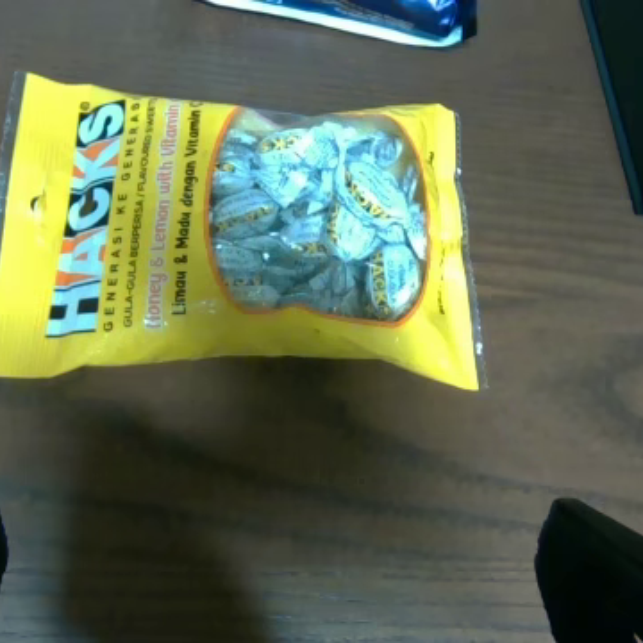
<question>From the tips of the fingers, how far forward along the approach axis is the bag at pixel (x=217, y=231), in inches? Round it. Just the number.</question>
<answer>4</answer>
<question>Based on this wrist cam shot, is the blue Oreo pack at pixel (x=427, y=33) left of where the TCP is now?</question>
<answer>No</answer>
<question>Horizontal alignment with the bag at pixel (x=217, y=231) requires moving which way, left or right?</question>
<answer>left</answer>
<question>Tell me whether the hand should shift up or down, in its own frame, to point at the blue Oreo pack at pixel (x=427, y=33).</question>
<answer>up</answer>
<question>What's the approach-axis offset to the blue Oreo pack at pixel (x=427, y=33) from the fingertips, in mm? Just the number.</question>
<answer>222</answer>
